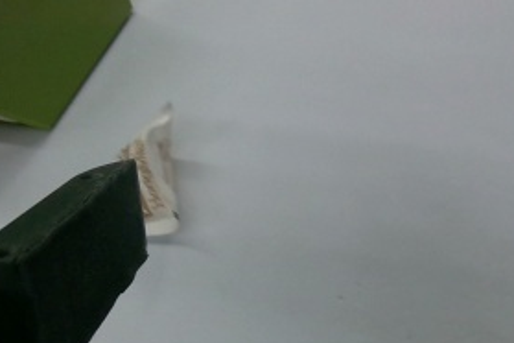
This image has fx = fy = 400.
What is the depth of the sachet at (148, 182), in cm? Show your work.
True size ≈ 5.3 cm
Opposite edges: (145, 127), (151, 236)
Apparent size = √((151 − 145)² + (236 − 127)²) = 109 px
Distance = focal length × true size ÷ apparent size = 400 × 5.3 ÷ 109 = 19.4 cm
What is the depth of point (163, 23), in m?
0.300
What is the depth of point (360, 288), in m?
0.174
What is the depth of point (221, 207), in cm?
20.4
